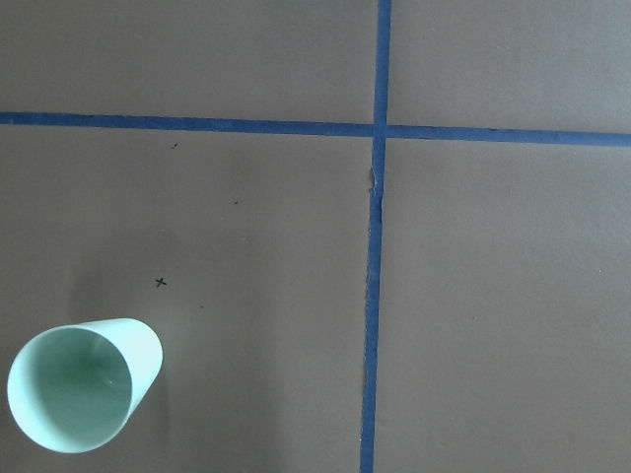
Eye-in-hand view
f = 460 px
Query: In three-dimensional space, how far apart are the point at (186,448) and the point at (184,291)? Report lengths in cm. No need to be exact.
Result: Looks like 12cm.
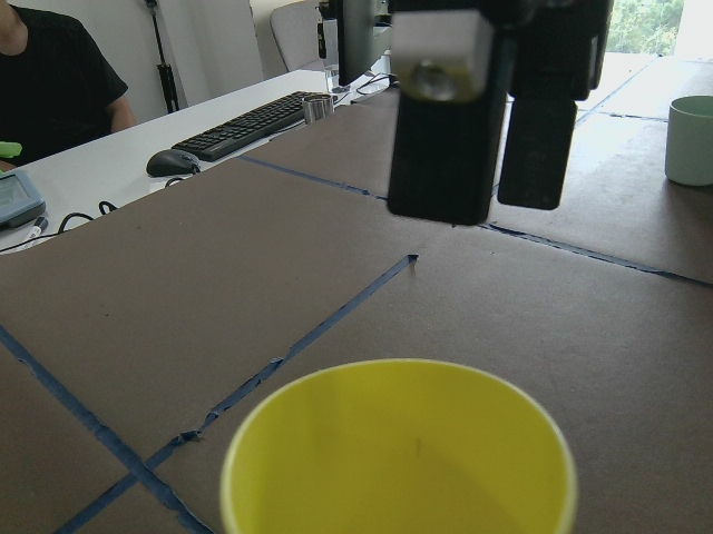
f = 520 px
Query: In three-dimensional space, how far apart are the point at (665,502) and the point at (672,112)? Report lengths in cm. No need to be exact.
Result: Looks like 44cm.
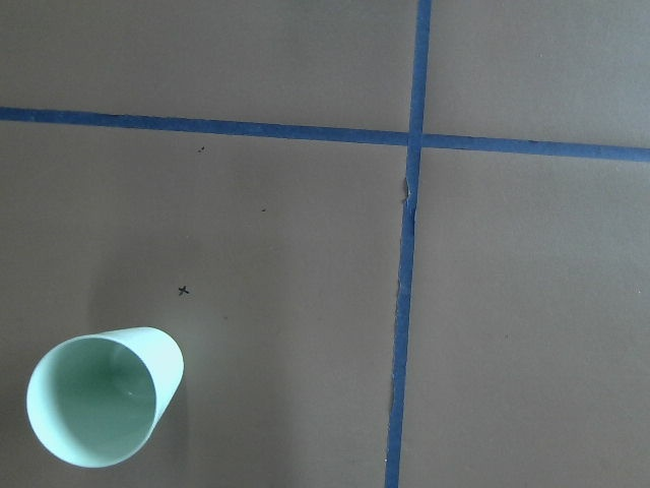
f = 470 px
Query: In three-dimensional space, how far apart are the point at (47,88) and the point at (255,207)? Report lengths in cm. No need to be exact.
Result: Looks like 18cm.
